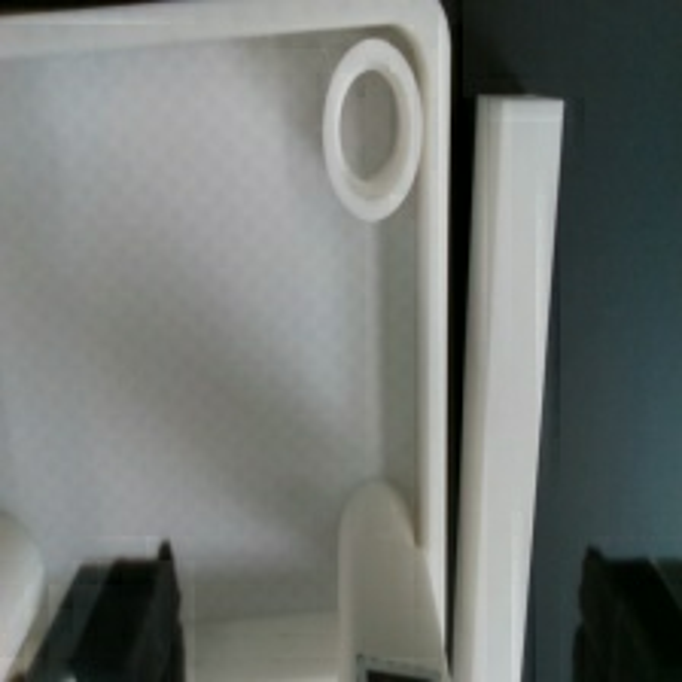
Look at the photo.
Query: Which is the more faraway one, the point at x=305, y=108 or the point at x=622, y=424?
Result: The point at x=622, y=424 is farther.
Query: So how far is the point at x=622, y=424 from the point at x=111, y=287 (centimeters)? Roughly is fine.
Result: It's about 22 cm.
Query: Checking: how far is the point at x=111, y=287 from my camera right now (centimeters)? Roughly is fine.
Result: Roughly 19 cm from the viewpoint.
